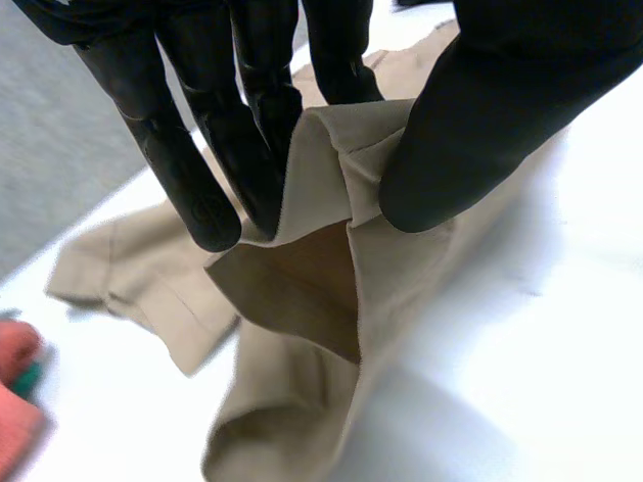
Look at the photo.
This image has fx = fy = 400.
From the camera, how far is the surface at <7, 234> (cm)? 61.6 centimeters
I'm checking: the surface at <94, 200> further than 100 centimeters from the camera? No
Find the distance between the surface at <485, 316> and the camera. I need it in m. 0.226 meters
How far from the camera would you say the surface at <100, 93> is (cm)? 64.8 centimeters
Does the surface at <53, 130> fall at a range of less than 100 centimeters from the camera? Yes
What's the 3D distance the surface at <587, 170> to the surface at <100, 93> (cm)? 68.5 centimeters
